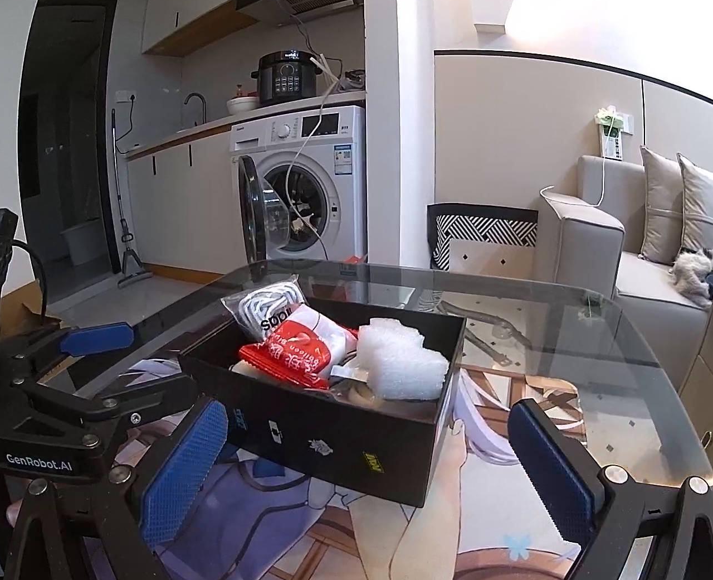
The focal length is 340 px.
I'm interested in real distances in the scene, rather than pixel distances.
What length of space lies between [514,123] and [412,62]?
572 millimetres

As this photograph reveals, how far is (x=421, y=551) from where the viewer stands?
0.144 metres

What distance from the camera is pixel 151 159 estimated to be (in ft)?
5.749

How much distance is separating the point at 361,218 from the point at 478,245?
0.672 m

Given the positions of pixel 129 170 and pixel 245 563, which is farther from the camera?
pixel 129 170

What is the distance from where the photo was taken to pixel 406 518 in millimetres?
167

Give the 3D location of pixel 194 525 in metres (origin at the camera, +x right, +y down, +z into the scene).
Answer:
(-0.102, 0.143, 0.157)

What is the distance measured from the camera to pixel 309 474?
0.200 meters

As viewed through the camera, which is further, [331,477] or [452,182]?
[452,182]

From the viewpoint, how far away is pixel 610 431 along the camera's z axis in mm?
206

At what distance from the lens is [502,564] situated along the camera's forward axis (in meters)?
0.127

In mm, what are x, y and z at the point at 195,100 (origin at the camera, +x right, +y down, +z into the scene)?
(-1183, -1397, 2027)

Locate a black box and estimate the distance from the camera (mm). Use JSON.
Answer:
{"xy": [328, 433], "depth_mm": 175}

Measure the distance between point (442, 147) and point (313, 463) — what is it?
1.618 metres

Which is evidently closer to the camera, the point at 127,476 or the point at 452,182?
the point at 127,476

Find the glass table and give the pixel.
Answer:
(601, 323)

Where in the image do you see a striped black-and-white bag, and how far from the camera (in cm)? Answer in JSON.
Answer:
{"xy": [265, 311], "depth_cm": 26.3}

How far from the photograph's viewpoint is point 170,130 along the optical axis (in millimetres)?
2086

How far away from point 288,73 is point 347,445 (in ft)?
4.881

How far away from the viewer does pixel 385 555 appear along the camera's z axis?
5.66 inches
